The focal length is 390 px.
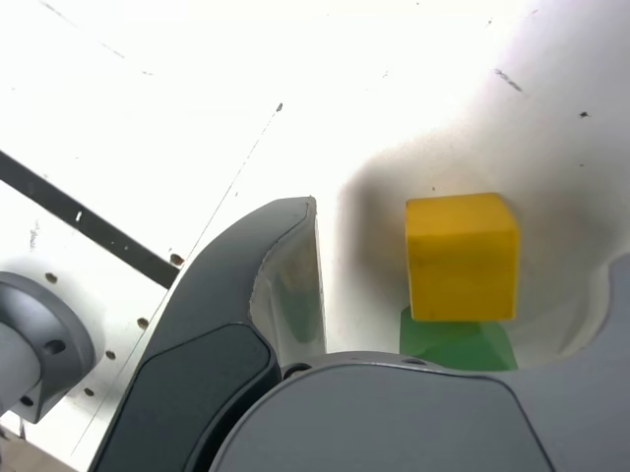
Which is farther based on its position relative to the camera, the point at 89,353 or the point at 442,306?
the point at 89,353

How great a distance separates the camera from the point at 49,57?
0.189 m

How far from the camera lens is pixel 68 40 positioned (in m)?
0.184

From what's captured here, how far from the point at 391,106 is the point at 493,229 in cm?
6.7

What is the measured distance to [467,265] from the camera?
5.70 inches

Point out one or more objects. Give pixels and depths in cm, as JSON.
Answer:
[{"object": "yellow cube", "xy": [460, 257], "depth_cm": 14.4}]

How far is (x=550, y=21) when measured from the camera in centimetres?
13.9

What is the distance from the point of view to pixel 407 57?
0.155 metres

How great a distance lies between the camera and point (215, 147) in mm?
191

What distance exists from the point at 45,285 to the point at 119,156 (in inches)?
5.02

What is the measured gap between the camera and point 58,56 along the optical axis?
0.188 metres

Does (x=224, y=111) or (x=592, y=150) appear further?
(x=224, y=111)

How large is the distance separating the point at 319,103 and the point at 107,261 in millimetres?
168

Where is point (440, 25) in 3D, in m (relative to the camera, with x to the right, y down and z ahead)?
(0.050, -0.082, 0.147)

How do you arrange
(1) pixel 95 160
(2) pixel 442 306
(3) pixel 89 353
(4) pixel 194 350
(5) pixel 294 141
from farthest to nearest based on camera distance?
1. (3) pixel 89 353
2. (1) pixel 95 160
3. (5) pixel 294 141
4. (2) pixel 442 306
5. (4) pixel 194 350

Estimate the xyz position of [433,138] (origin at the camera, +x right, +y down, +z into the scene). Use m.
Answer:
(0.053, -0.043, 0.166)

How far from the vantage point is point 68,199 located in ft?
0.745

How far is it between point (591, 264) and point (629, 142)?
2.19 inches
